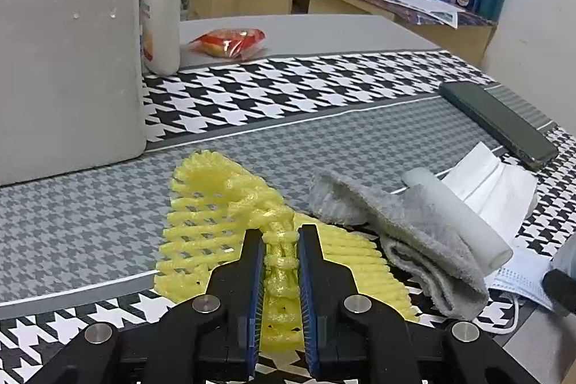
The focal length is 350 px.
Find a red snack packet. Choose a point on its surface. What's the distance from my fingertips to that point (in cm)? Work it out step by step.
Where the fingertips would meet: pixel (278, 236), depth ≈ 13.1 cm
Red snack packet: pixel (221, 44), depth ≈ 38.8 cm
Forward = object depth − fingertip depth = 38.8 − 13.1 = 25.7 cm
Right of the fingertips ≈ -6.6 cm
Down from the fingertips ≈ -14.9 cm
Total distance = √(forward² + right² + down²) = √(25.7² + (-6.6)² + (-14.9)²) = 30.4 cm
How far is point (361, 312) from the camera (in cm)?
7.1
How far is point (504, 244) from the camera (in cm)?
16.8
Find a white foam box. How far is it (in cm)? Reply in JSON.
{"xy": [18, 41], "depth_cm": 15.1}
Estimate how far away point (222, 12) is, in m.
1.774
